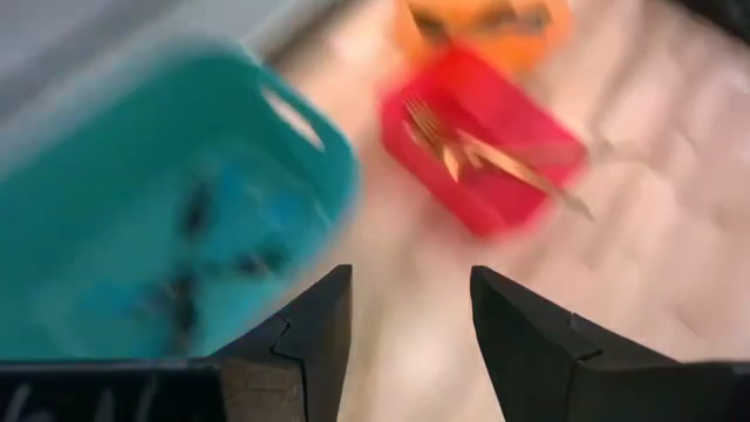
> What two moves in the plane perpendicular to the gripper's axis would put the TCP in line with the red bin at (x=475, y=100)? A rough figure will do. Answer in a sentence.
Go 10 cm right and 3 cm up.
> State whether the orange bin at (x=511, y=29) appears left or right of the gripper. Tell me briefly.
Right, that's it.
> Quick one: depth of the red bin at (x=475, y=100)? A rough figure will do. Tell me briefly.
Depth: 42 cm.
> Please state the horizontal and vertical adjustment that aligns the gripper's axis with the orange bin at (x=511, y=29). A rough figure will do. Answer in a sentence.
Shift 14 cm right and 11 cm up.
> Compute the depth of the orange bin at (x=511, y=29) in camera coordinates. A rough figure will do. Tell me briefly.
Looks like 44 cm.
